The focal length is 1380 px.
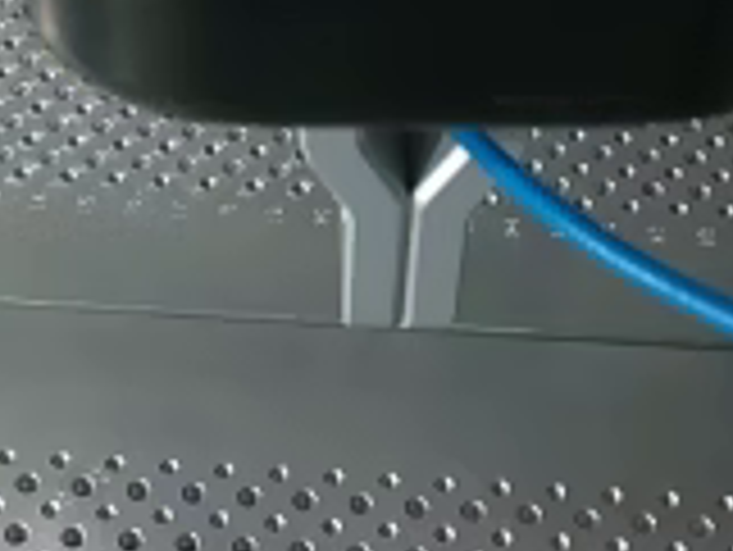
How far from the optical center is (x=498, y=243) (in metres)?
0.576

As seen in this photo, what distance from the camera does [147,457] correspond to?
19.73 inches

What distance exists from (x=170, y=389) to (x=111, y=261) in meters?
0.067

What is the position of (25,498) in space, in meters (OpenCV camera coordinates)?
(-0.122, 0.079, 0.489)

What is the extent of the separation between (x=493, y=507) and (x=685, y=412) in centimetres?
8.6

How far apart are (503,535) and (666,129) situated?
22.0cm

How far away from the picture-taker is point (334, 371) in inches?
20.86

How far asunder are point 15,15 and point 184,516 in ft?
0.931

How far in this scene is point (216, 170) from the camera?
0.591m

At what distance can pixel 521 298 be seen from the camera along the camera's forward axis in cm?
55.7

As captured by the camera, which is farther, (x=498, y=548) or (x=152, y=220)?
(x=152, y=220)

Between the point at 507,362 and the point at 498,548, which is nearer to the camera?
the point at 498,548

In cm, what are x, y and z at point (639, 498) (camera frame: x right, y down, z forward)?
(9.8, 8.0, 50.4)

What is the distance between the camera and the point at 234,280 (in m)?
0.554

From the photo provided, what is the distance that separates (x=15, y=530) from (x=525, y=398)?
19.3 cm

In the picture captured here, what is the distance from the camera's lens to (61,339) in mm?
531

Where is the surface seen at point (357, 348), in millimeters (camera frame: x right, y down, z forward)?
(-4, 28, 537)

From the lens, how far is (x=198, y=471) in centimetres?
49.9

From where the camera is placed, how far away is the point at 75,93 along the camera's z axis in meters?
0.617

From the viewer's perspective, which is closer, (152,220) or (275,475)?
(275,475)

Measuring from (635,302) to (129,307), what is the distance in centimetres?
20.1
